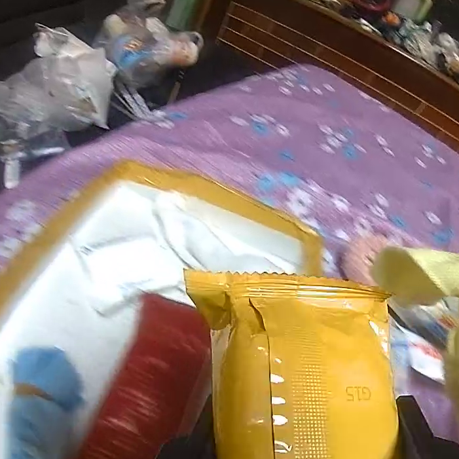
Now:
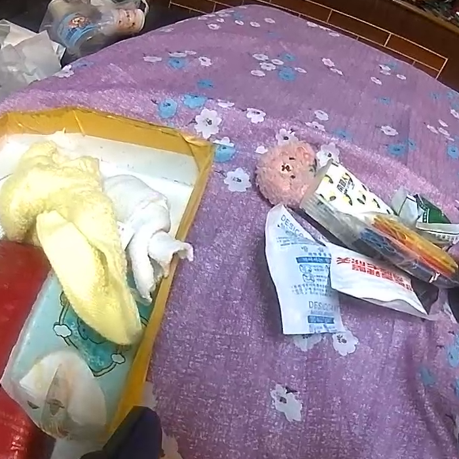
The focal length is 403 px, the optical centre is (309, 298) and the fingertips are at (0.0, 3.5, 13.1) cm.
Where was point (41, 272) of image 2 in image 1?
[200, 336]
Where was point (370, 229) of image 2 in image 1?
[434, 321]
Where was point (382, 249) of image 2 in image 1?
[442, 337]
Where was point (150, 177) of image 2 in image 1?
[259, 250]
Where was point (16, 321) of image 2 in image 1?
[184, 380]
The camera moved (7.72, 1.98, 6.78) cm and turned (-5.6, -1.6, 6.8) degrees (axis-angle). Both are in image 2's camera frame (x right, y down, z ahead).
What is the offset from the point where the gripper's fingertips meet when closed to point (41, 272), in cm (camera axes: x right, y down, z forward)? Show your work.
In image 1: (200, 336)
Lens distortion: too large to triangulate
Estimated depth ≈ 16.5 cm
Right of the camera ≈ -13.1 cm
Down from the camera ≈ -1.3 cm
From the fingertips = (right, down, depth) - fingertips = (-13.1, -1.3, 16.5) - (0.0, 3.5, 13.1) = (-13.1, -4.8, 3.4) cm
If I closed now, would that point be between the fingertips? no
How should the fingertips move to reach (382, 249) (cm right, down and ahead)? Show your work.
In image 1: (442, 337)
Lens distortion: too large to triangulate
Estimated depth ≈ 26.0 cm
Right of the camera = (x - centre x) × depth / focal length = (382 - 309) × 26.0 / 403 = 4.7 cm
Down from the camera = (y - centre y) × depth / focal length = (249 - 298) × 26.0 / 403 = -3.2 cm
From the fingertips = (right, down, depth) - fingertips = (4.7, -3.2, 26.0) - (0.0, 3.5, 13.1) = (4.7, -6.7, 12.9) cm
If I closed now, would that point be between the fingertips? no
